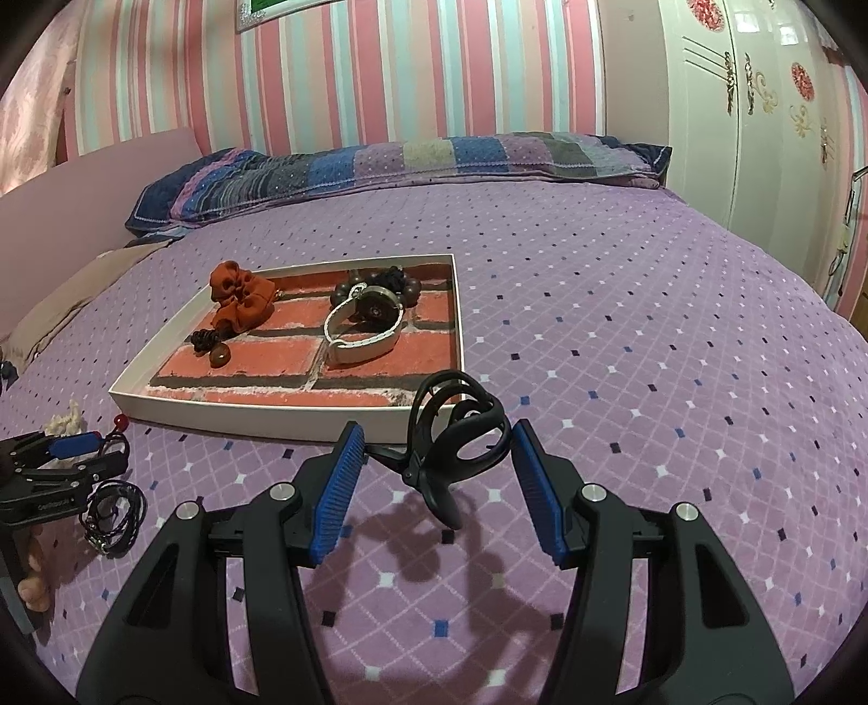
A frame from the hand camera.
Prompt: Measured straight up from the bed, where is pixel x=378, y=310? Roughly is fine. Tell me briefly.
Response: It's 2 cm up.

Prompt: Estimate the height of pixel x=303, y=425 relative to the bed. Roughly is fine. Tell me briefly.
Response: Its height is 2 cm.

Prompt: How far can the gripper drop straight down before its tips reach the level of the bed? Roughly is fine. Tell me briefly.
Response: The tips are 6 cm up.

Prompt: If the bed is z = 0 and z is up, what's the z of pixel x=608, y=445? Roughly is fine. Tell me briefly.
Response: It's 0 cm up.

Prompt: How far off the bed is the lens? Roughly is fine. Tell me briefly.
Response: The camera is at 17 cm.

